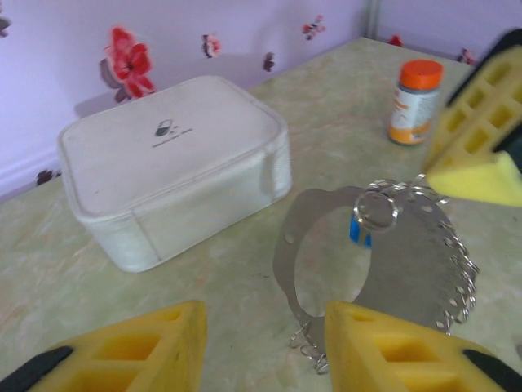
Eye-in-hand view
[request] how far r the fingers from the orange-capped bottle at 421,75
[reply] about 412 millimetres
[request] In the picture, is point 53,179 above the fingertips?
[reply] yes
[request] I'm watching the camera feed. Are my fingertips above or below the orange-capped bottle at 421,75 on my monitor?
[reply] below
